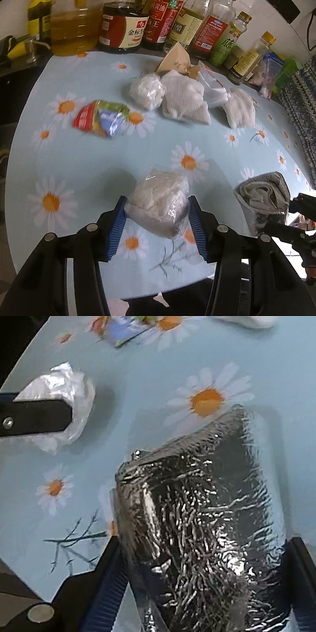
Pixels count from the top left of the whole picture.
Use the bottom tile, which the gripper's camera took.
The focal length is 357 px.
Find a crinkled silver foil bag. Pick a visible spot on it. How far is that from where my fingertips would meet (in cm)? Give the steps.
Where the fingertips would meet: pixel (205, 558), depth ~ 12.9 cm
Crinkled silver foil bag: pixel (208, 540), depth ~ 9.6 cm
Ahead = object depth - fingertip depth = 9.6 - 12.9 = -3.3 cm
Right of the fingertips ~ 0.0 cm
Down from the fingertips ~ -1.5 cm
Total distance = sqrt(ahead**2 + right**2 + down**2) = sqrt((-3.3)**2 + 0.0**2 + (-1.5)**2) = 3.6 cm
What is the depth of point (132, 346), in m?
0.285
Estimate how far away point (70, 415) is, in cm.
18.7
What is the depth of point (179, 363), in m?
0.254
